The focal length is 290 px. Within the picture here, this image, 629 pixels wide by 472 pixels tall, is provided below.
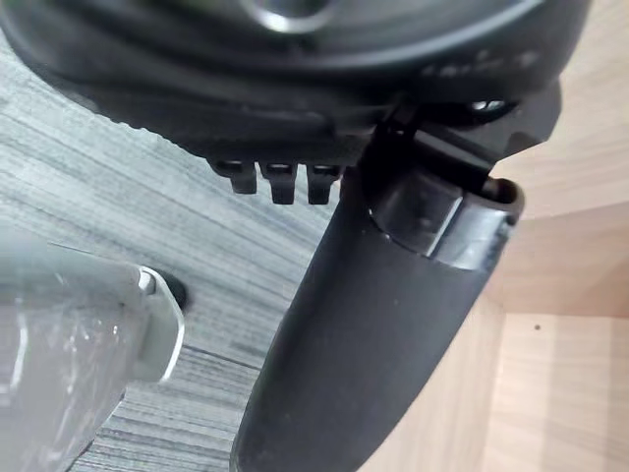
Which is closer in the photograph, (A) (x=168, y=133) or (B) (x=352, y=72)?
(B) (x=352, y=72)

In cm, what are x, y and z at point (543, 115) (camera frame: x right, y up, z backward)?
(4.2, 2.6, -5.6)

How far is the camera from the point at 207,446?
435mm

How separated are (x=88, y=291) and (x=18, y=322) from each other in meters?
0.036

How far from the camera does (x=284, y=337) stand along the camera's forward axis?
61mm

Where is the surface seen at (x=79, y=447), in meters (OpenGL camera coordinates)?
(-0.085, -0.067, -0.100)

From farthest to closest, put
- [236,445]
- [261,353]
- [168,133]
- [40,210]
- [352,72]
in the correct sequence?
[261,353], [40,210], [236,445], [168,133], [352,72]

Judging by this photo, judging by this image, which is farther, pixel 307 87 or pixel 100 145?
pixel 100 145

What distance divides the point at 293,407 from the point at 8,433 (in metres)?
0.076

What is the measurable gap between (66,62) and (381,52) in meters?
0.043

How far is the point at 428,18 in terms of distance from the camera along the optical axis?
0.035 meters

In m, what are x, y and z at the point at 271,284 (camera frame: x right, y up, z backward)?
(-0.093, -0.056, -0.508)

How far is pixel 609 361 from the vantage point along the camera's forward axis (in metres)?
0.508

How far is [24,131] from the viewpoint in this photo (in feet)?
1.222

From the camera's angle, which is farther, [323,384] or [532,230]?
[532,230]

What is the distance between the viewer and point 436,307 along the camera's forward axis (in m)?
0.049

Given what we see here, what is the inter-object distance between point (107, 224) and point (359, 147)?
1.502ft

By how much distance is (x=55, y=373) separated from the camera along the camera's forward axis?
0.279 ft

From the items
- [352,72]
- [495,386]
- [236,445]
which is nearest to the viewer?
[352,72]

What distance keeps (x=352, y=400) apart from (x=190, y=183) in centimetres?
47.9

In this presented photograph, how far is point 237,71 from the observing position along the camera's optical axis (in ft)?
0.133

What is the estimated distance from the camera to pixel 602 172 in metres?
0.297

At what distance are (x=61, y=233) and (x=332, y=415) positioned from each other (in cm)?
47.5
